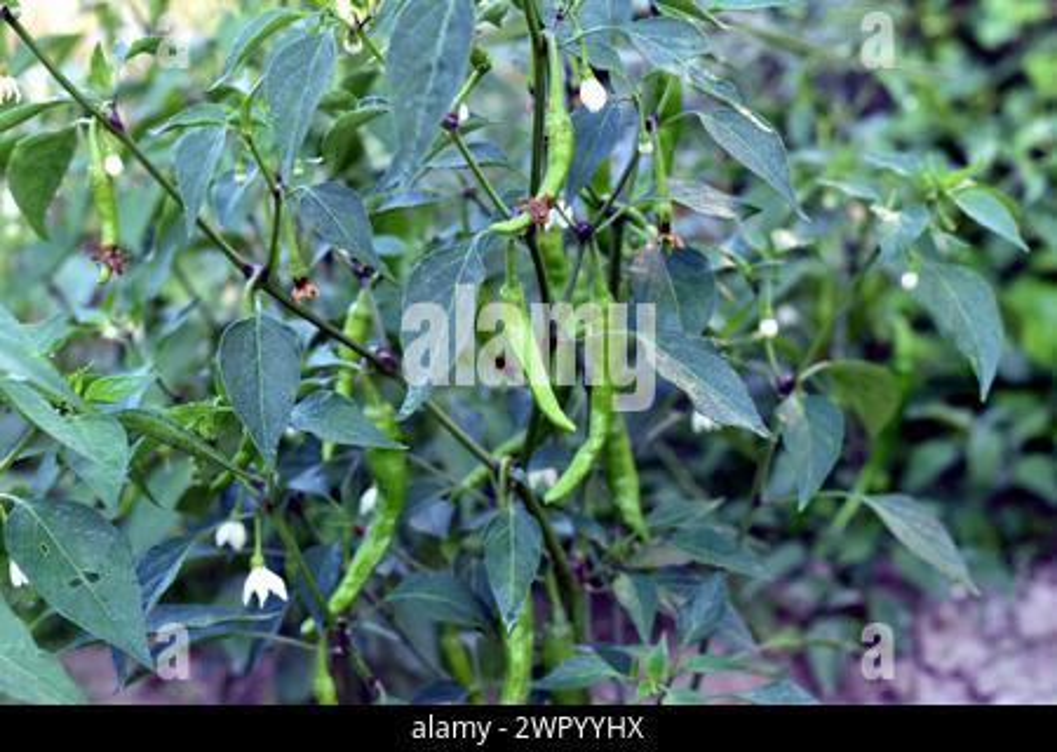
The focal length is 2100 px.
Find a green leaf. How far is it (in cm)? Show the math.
Pixel: (442, 304)
Edges: (407, 414), (477, 236)
Size in the image = √((477 − 407)² + (414 − 236)²) = 191 px
Real size ≈ 6.4 cm
Distance = focal length × real size ÷ size in the image = 2100 × 6.4 ÷ 191 = 70.4 cm
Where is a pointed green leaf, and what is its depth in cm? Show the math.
Pixel: (297, 90)
Edges: (280, 175), (311, 31)
Size in the image = √((311 − 280)² + (175 − 31)²) = 147 px
Real size ≈ 4.7 cm
Distance = focal length × real size ÷ size in the image = 2100 × 4.7 ÷ 147 = 67.1 cm
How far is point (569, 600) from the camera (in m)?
0.862
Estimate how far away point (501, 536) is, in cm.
75.0
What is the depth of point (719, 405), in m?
0.712
